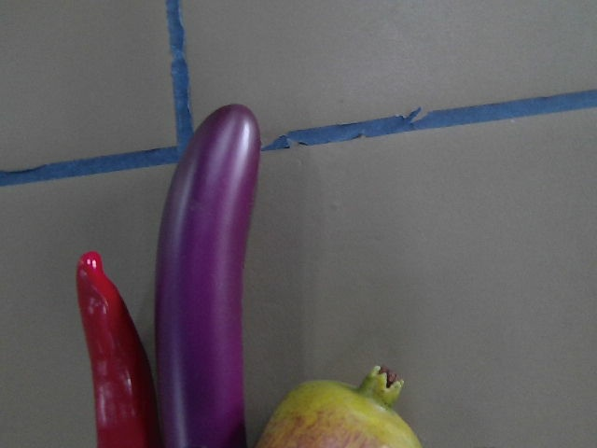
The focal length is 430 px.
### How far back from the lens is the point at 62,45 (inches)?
I'd estimate 10.8 inches.

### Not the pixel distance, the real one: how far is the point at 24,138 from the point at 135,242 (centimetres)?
That's roughly 10.0 centimetres.

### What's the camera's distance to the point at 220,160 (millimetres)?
I'd estimate 215 millimetres.

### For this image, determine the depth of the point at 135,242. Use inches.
Around 10.1 inches.

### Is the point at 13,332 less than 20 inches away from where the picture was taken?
Yes.

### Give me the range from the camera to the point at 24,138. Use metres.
About 0.270 metres.

